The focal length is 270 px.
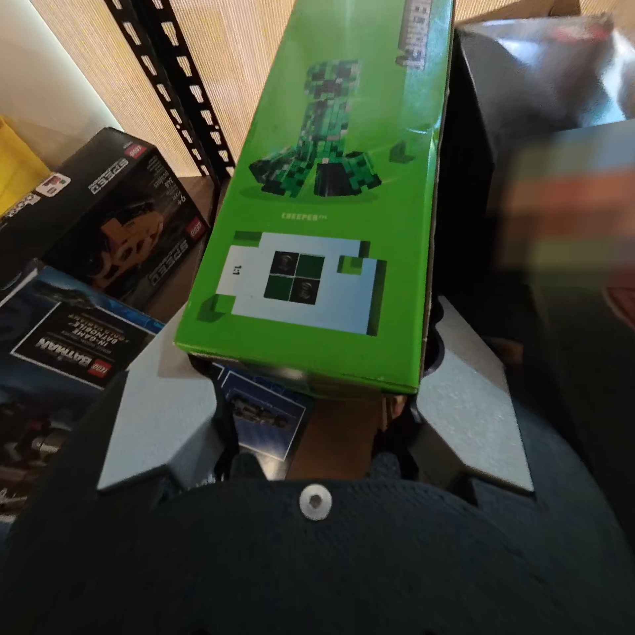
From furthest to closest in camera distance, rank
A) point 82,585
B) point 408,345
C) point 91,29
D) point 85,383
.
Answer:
point 91,29
point 85,383
point 408,345
point 82,585

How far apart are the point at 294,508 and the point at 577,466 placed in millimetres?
62

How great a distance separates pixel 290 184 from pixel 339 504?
0.091 m

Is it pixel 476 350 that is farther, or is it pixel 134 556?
pixel 476 350

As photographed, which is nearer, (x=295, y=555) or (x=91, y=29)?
(x=295, y=555)

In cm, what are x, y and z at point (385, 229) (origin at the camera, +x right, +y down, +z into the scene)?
(2.0, -2.6, 7.9)

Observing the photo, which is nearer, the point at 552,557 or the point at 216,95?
the point at 552,557

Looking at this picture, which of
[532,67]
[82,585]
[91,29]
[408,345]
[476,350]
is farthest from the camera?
[91,29]

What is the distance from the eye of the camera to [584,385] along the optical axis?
67mm

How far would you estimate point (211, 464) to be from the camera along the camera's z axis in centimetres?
7.2

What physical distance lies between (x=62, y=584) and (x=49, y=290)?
0.236 m

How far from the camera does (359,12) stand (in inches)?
4.58

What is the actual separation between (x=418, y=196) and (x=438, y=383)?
0.057 meters

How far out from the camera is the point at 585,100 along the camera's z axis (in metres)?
0.105

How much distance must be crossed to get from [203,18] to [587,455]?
0.482m

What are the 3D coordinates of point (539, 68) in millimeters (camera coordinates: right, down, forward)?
(96, -108, 115)

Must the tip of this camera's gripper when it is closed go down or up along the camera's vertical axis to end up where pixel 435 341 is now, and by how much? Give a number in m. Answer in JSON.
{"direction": "down", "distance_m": 0.024}

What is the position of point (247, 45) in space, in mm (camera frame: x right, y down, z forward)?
(-85, -331, 323)

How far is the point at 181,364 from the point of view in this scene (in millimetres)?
85

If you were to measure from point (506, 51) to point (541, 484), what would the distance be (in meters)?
0.174

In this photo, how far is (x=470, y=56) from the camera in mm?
123

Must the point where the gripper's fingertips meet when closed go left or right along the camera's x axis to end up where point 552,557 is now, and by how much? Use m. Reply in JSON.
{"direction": "right", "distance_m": 0.040}

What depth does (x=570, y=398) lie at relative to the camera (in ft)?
0.219

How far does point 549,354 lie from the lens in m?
0.073

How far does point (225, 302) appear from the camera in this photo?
81 mm

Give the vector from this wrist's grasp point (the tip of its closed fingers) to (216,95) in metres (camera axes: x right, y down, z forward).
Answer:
(-0.140, -0.294, 0.219)

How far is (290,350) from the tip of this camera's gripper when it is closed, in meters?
0.082
